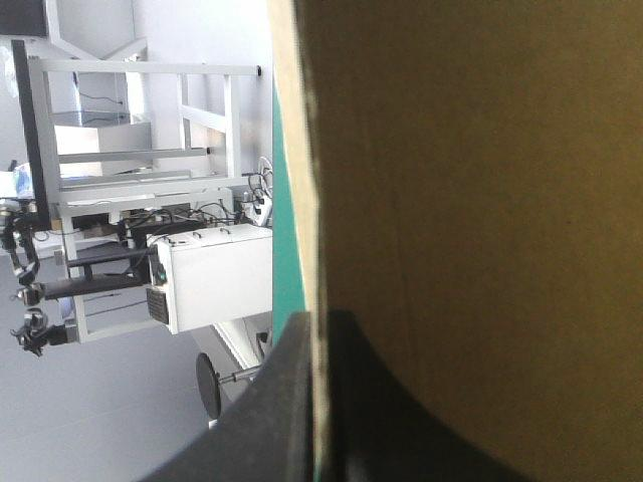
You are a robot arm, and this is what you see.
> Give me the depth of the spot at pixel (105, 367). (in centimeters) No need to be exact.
324 cm
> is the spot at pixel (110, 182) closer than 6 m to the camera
yes
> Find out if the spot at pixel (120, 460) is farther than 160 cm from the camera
yes
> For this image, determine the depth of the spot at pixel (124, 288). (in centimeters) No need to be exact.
239 cm
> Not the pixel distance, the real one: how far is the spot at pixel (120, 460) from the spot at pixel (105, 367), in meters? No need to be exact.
0.75 m
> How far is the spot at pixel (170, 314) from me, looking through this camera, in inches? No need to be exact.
90 in
